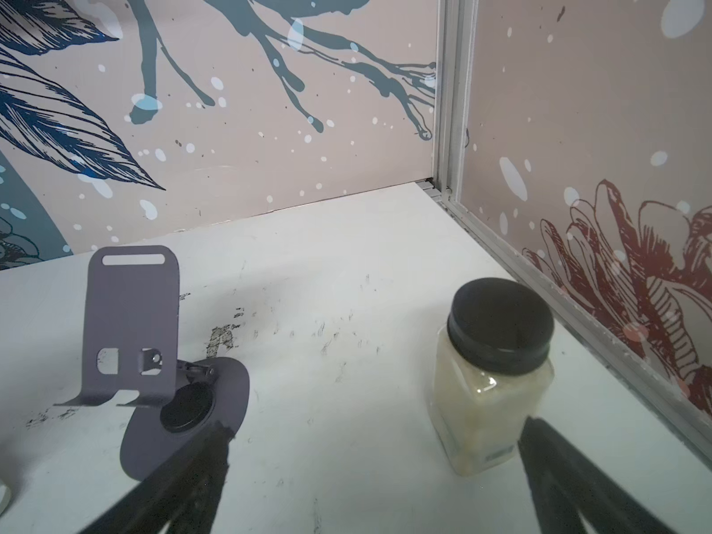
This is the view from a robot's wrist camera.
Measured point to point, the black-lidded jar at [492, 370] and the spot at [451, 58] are 43.6 centimeters apart.
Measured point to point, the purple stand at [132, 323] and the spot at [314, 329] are 13.1 centimeters apart.
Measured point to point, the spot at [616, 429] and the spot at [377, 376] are 15.7 centimeters apart.
